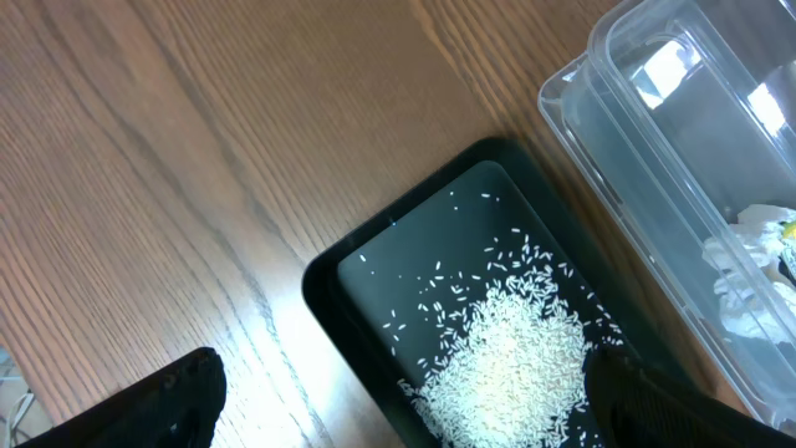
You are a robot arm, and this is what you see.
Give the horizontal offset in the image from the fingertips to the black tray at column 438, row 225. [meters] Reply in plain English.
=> Lining my fingers up with the black tray takes a sideways move of 0.030 m to the right.
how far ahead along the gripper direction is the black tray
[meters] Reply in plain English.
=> Along where the gripper points, the separation between its tips and the black tray is 0.218 m.
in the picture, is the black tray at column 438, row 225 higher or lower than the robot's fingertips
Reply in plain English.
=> The black tray at column 438, row 225 is higher in the picture.
